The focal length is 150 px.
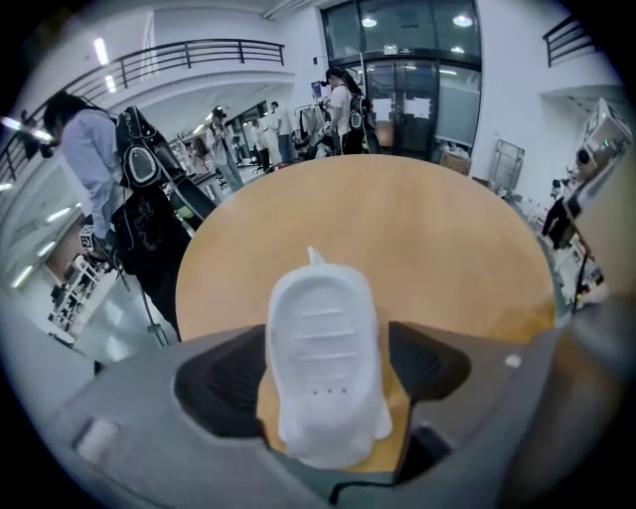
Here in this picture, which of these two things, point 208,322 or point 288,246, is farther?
point 288,246

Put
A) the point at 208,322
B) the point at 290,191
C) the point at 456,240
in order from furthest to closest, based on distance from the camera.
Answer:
the point at 290,191
the point at 456,240
the point at 208,322

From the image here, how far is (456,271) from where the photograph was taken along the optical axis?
0.574 ft

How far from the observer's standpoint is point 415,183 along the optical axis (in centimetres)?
38.3

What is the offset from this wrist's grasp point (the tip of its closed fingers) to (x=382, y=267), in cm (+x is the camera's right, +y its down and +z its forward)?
(7.7, -3.2, 9.2)

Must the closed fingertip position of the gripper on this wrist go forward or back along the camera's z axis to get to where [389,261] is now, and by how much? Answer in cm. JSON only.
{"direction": "forward", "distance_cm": 9.7}

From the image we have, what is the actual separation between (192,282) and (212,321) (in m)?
0.103

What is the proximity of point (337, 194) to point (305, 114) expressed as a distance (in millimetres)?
3677

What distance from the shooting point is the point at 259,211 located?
368mm

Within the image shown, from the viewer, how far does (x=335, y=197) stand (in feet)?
1.206

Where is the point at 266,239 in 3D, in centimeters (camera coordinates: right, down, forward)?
(-10.6, -2.7, 27.7)

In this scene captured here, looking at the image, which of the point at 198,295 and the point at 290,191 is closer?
the point at 198,295

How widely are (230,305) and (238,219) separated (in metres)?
0.256

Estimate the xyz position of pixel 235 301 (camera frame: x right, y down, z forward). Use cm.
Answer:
(-11.9, 6.7, 18.2)

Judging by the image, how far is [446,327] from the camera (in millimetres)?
130

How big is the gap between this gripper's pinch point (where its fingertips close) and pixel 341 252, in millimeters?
136

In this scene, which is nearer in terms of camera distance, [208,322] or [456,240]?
[208,322]

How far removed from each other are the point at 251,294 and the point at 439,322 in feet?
0.779

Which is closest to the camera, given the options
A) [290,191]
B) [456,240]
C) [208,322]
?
[208,322]

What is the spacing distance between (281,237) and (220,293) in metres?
0.144

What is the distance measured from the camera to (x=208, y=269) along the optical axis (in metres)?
0.231

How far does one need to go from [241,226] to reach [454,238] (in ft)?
1.455

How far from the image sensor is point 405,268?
0.194 meters

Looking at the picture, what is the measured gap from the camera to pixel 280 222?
31.5cm

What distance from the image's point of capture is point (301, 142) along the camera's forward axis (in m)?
2.977

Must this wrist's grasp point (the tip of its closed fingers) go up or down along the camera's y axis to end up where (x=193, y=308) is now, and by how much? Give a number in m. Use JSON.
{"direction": "down", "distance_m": 0.030}

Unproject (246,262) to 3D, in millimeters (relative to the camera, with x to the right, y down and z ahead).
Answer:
(-125, 17, 235)
